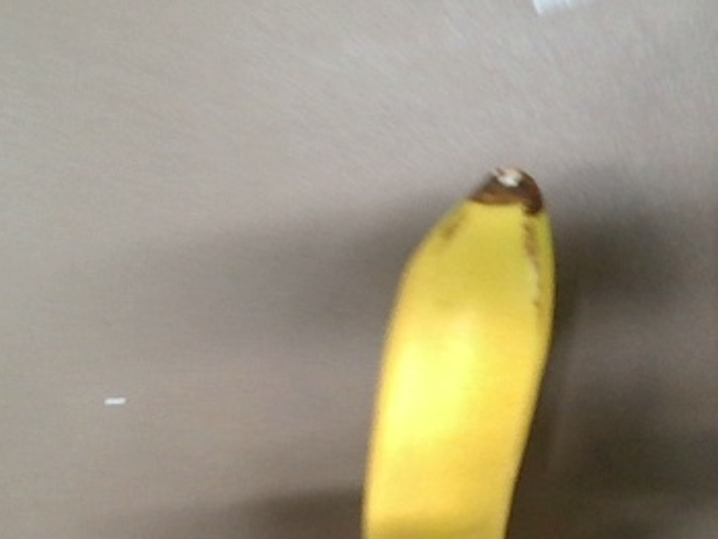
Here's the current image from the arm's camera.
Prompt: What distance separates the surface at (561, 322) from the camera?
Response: 190 mm

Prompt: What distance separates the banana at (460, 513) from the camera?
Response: 165 mm

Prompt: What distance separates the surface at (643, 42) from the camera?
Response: 176 mm

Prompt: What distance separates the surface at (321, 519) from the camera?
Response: 211 mm

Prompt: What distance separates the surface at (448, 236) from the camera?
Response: 167 mm

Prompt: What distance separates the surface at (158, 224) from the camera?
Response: 207 mm

